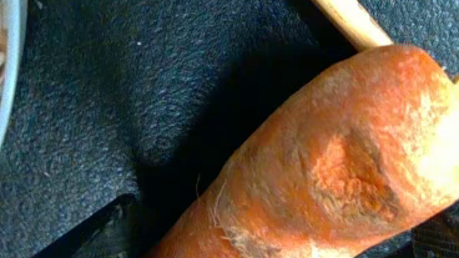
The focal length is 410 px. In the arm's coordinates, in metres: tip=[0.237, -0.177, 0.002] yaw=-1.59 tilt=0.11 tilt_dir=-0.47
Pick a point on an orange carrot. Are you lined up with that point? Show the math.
Orange carrot: at (361, 158)
Going straight down, the gripper lands at: (276, 215)
Error right in the picture ≈ 0.013 m
Error up in the picture ≈ 0.029 m
Picture right, in the arm's axes = (cos(yaw), sin(yaw)) = (cos(-1.59), sin(-1.59)) = (-0.019, -1.000)
Picture up, in the arm's axes = (-sin(yaw), cos(yaw)) = (1.000, -0.019)
Move = error right × picture right + error up × picture up = 0.013 × (-0.019, -1.000) + 0.029 × (1.000, -0.019) = (0.029, -0.014) m
Target = tip + move = (0.237, -0.177) + (0.029, -0.014) = (0.266, -0.191) m
Distance to move = √(0.029² + (-0.014)²) = 0.032 m
Lined up (within 0.02 m)? 0.032 ≥ 0.02, so no
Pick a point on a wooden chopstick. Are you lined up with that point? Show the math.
Wooden chopstick: at (352, 26)
Going straight down, the gripper lands at: (276, 215)
Error right in the picture ≈ 0.016 m
Error up in the picture ≈ 0.044 m
Picture right, in the arm's axes = (cos(yaw), sin(yaw)) = (cos(-1.59), sin(-1.59)) = (-0.019, -1.000)
Picture up, in the arm's axes = (-sin(yaw), cos(yaw)) = (1.000, -0.019)
Move = error right × picture right + error up × picture up = 0.016 × (-0.019, -1.000) + 0.044 × (1.000, -0.019) = (0.044, -0.017) m
Target = tip + move = (0.237, -0.177) + (0.044, -0.017) = (0.281, -0.194) m
Distance to move = √(0.044² + (-0.017)²) = 0.047 m
Lined up (within 0.02 m)? 0.047 ≥ 0.02, so no
